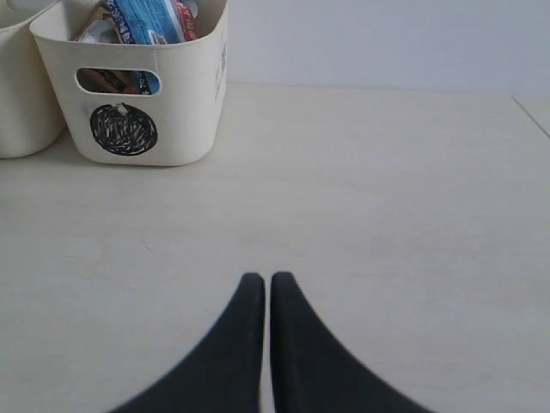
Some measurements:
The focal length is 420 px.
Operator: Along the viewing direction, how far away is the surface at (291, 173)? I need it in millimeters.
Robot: 477 millimeters
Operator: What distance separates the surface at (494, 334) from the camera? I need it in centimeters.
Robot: 32.4 centimeters
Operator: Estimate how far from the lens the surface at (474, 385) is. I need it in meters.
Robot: 0.293 meters
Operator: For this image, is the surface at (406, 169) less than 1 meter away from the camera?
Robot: yes
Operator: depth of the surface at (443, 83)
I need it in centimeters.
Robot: 63.8 centimeters
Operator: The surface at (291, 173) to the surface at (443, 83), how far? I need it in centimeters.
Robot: 31.6 centimeters
